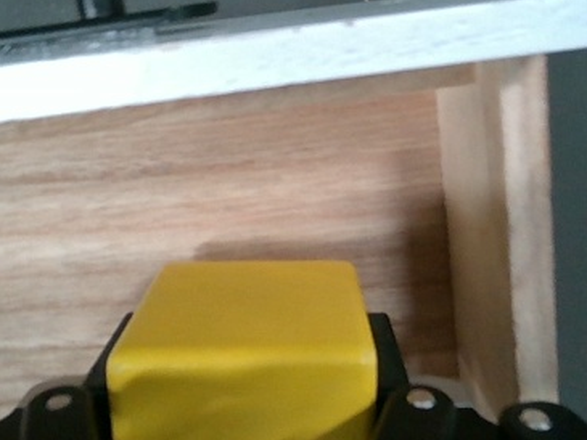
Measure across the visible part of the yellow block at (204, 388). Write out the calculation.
True span ≈ 5.0 cm
Opposite edges: (110, 388), (375, 388)
Span in pixels = 375 - 110 = 265 px
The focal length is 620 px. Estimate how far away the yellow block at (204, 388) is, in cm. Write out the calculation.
Distance = focal length × true span / span in pixels = 620 × 5.0 / 265 = 11.7 cm
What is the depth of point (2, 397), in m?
0.180
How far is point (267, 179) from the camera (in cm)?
16.9
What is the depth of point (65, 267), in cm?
17.2
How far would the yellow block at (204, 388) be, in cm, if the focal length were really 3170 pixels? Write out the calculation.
Distance = focal length × true span / span in pixels = 3170 × 5.0 / 265 = 59.8 cm
